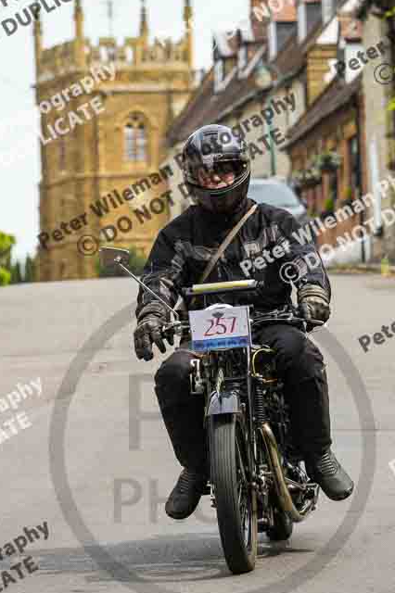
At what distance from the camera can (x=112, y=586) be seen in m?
6.48

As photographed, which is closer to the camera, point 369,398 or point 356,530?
point 356,530

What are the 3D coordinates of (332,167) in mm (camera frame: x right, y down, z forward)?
(4064, -3896, 46583)

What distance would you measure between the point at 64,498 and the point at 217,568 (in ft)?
8.27

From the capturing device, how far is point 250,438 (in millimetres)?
6561

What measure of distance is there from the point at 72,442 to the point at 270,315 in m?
4.95

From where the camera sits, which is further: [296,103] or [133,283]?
[296,103]

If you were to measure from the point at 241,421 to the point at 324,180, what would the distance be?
44.9 m

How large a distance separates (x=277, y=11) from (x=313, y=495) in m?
59.2

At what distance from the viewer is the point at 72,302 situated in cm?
2624

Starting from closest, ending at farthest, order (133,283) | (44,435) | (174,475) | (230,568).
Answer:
(230,568) < (174,475) < (44,435) < (133,283)

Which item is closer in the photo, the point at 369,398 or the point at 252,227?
the point at 252,227

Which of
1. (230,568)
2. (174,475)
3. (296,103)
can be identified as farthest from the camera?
(296,103)

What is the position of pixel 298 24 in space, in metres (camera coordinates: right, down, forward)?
(3.85, -10.42, 59.33)

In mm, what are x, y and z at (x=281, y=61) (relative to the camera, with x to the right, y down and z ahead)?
(3307, -9260, 61010)

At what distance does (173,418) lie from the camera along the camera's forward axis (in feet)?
22.1

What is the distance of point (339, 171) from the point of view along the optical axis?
1893 inches

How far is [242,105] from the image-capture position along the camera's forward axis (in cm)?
6804

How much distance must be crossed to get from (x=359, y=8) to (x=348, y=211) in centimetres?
613

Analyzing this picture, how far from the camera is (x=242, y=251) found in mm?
6928

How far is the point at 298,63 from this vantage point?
57.0 metres

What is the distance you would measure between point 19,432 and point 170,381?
5.72m

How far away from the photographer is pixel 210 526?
26.4 feet
